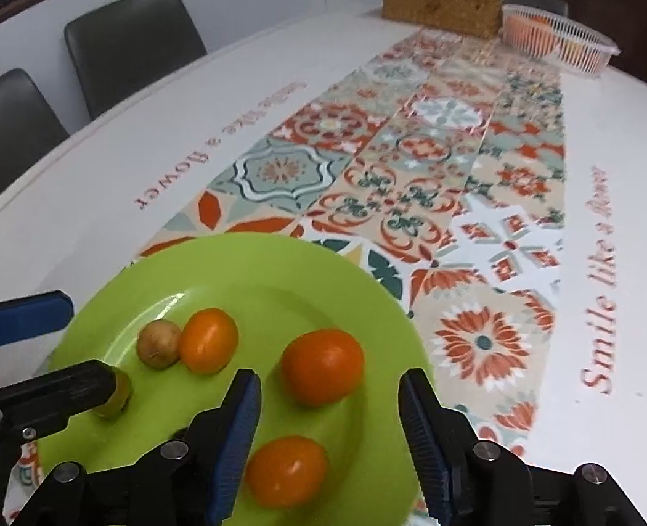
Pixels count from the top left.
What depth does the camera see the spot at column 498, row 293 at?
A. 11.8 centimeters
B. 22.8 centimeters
B. 22.8 centimeters
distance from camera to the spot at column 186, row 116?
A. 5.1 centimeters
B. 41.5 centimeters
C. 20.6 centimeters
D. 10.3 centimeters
B. 41.5 centimeters
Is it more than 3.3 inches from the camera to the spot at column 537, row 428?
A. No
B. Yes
B. Yes
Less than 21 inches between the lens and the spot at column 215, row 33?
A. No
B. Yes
A. No
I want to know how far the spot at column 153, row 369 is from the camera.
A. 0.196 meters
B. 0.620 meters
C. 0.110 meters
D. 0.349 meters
A. 0.196 meters
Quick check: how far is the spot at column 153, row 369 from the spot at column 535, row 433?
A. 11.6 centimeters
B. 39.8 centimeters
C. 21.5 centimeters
C. 21.5 centimeters
